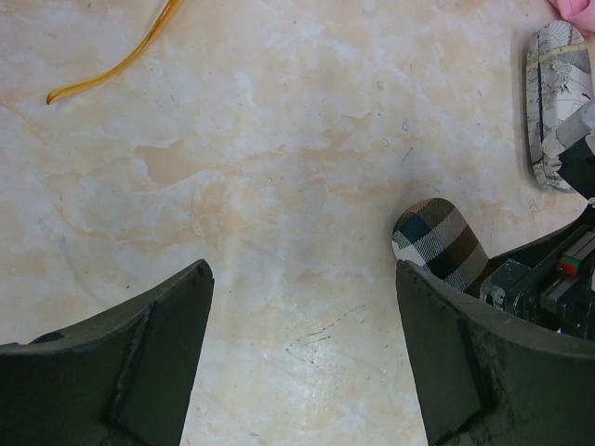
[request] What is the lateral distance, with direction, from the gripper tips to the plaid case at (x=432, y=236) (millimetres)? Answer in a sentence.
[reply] To be in line with the plaid case at (x=432, y=236), the fingertips should slide 91 millimetres to the right.
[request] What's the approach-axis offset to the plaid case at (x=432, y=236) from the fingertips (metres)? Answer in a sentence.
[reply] In the gripper's forward direction, the gap from the tips to the plaid case at (x=432, y=236) measures 0.078 metres.
